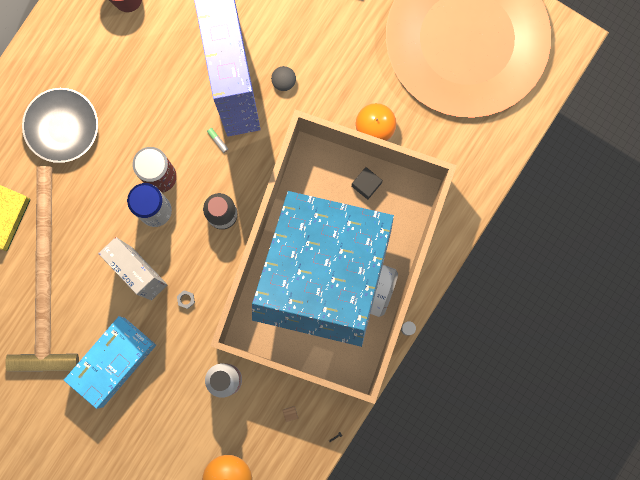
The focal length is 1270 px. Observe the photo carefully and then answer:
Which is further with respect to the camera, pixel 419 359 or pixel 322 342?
pixel 419 359

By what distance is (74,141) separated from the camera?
2.037m

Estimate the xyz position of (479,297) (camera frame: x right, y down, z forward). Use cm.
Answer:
(36.4, 13.1, 289.6)

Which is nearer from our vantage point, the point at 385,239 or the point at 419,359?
the point at 385,239

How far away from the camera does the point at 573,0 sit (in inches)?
116.71

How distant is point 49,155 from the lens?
6.636 feet

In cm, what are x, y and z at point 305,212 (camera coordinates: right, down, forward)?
(-2.2, -4.2, 192.8)

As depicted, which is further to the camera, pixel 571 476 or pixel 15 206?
pixel 571 476

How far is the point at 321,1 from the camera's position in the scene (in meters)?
2.066

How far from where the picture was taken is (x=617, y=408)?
9.426 ft

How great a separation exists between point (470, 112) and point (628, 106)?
1.031 m

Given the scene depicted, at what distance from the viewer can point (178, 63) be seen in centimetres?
205.4

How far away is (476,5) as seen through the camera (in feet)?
6.766

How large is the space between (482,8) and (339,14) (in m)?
0.233

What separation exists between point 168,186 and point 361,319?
1.299ft

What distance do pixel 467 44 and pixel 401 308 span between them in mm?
463

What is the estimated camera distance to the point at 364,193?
1.998m
